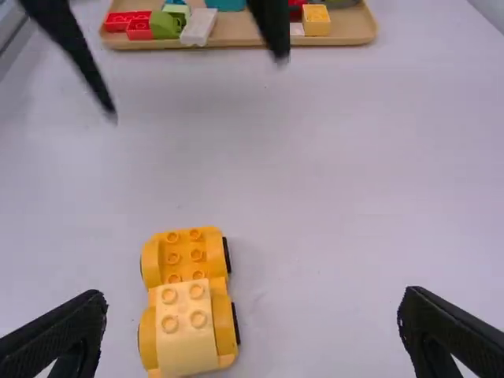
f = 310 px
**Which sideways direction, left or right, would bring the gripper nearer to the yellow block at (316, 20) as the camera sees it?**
Right

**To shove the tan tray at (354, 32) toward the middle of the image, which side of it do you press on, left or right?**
Right

